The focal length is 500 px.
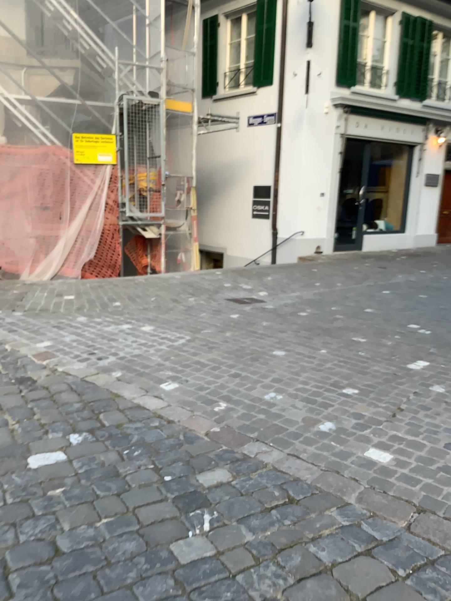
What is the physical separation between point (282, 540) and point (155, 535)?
46 cm

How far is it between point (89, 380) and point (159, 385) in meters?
0.47

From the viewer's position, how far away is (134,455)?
241cm

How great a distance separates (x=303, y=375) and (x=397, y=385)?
2.02 feet

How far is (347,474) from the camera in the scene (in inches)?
89.1

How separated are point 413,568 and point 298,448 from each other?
2.82ft

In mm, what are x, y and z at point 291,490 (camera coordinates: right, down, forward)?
(283, 836, 2139)

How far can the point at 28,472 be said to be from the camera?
7.28 feet

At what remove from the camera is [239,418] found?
9.30 ft

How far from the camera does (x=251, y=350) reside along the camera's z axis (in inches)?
160

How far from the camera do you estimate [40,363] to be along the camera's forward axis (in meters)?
3.62

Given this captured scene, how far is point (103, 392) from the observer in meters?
3.16

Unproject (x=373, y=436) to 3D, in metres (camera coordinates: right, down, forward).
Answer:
(0.77, 0.74, 2.60)

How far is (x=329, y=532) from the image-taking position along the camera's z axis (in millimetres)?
1864

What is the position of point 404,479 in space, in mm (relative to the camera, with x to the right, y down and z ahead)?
(790, 815, 2217)

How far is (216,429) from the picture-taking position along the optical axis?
269 centimetres

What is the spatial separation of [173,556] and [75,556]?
33cm

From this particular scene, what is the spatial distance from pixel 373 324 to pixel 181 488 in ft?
10.8
